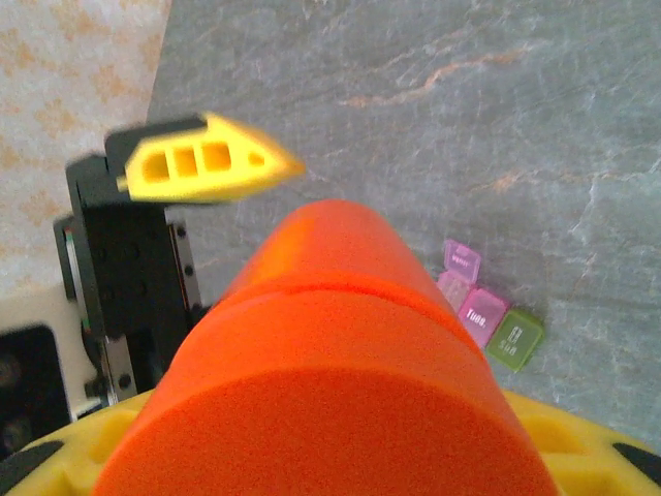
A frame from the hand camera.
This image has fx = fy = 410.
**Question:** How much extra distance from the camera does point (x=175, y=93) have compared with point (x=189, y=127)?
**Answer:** 44 centimeters.

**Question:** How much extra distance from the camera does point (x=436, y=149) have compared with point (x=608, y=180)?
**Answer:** 7 centimeters.

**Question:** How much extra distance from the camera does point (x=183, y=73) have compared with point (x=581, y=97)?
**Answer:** 28 centimeters.

